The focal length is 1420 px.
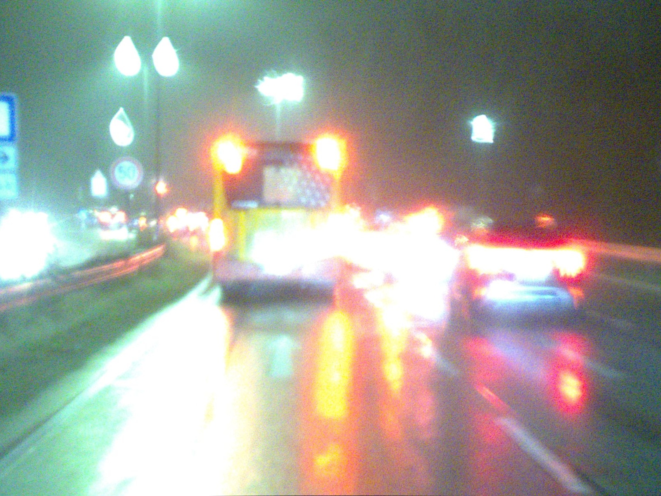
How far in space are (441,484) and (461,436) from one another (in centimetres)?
204

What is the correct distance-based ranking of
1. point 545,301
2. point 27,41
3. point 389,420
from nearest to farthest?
point 389,420 → point 27,41 → point 545,301

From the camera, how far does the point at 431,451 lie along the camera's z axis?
9.75 metres

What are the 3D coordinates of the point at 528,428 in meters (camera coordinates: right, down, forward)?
(1.55, 1.39, 11.07)

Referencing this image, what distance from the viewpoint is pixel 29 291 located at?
56.4ft

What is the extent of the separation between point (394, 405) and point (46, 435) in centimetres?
331

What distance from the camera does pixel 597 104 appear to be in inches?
2093

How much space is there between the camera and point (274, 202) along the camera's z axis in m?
27.0

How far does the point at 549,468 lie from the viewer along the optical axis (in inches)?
363

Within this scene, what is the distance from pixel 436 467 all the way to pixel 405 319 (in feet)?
81.5

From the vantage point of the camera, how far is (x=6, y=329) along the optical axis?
50.2 ft

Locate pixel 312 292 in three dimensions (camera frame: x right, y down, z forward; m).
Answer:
(-0.34, 0.85, 27.24)

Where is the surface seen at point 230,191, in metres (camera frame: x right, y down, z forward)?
(-1.91, -1.08, 26.99)

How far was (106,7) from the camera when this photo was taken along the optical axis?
17466 mm

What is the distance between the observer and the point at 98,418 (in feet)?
36.7

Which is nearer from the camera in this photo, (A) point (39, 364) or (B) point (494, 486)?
(B) point (494, 486)

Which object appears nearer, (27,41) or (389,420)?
(389,420)

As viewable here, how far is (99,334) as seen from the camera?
18.6m

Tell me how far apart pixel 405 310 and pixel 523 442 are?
940 inches

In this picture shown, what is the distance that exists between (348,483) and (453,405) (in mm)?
3893

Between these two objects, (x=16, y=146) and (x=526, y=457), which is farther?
(x=16, y=146)

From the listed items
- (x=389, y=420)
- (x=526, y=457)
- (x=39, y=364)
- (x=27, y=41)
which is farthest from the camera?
(x=27, y=41)

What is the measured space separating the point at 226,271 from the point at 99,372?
12371mm
